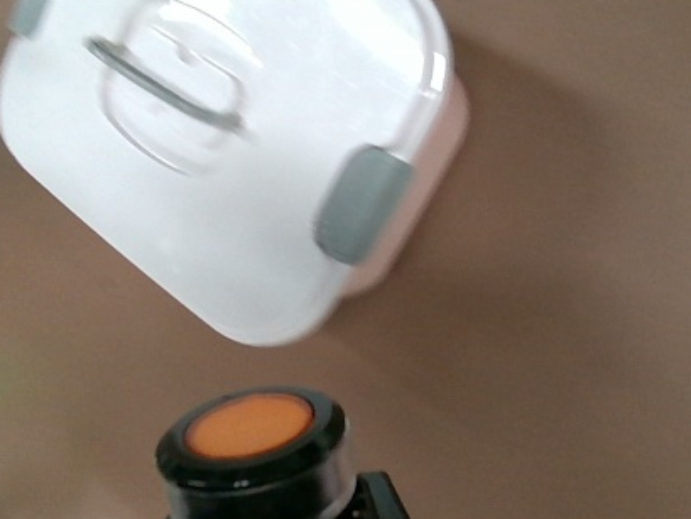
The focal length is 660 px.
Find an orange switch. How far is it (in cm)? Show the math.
Location: (252, 450)
Endpoints: (190, 448), (310, 406)
Size in the image = √((310 - 190)² + (448 - 406)²) = 127 px
Actual size ≈ 2.4 cm
Distance = focal length × actual size / size in the image = 660 × 2.4 / 127 = 12.5 cm
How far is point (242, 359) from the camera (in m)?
0.590
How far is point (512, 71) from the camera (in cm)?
47.4
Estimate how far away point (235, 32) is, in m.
0.400
